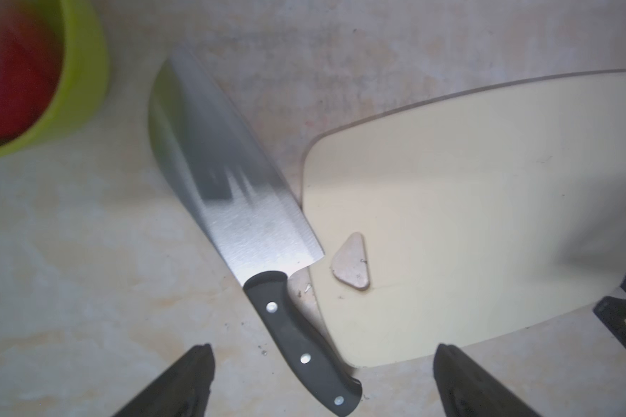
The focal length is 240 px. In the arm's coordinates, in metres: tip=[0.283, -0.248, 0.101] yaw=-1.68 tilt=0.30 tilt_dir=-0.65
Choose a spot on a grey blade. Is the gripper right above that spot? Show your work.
Grey blade: pixel (224, 179)
Where the gripper would land: (297, 262)
Gap right in the picture ~ -0.048 m
Gap up in the picture ~ 0.057 m
Picture right, in the arm's axes = (cos(yaw), sin(yaw)) = (cos(-1.68), sin(-1.68)) = (-0.109, -0.994)
Picture up, in the arm's axes = (-sin(yaw), cos(yaw)) = (0.994, -0.109)
Move = gap right * picture right + gap up * picture up = -0.048 * (-0.109, -0.994) + 0.057 * (0.994, -0.109) = (0.062, 0.041) m
Target = tip + move = (0.283, -0.248) + (0.062, 0.041) = (0.345, -0.207) m
Distance to move = sqrt(0.062**2 + 0.041**2) = 0.074 m
Lined up (within 0.02 m)? 0.074 >= 0.02, so no
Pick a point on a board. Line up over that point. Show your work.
Board: pixel (489, 188)
Where the gripper would land: (297, 262)
Gap right in the picture ~ 0.147 m
Gap up in the picture ~ 0.048 m
Picture right, in the arm's axes = (cos(yaw), sin(yaw)) = (cos(-1.68), sin(-1.68)) = (-0.109, -0.994)
Picture up, in the arm's axes = (-sin(yaw), cos(yaw)) = (0.994, -0.109)
Move = gap right * picture right + gap up * picture up = 0.147 * (-0.109, -0.994) + 0.048 * (0.994, -0.109) = (0.032, -0.151) m
Target = tip + move = (0.283, -0.248) + (0.032, -0.151) = (0.315, -0.399) m
Distance to move = sqrt(0.032**2 + (-0.151)**2) = 0.154 m
Already lined up (within 0.02 m)? 0.154 >= 0.02, so no
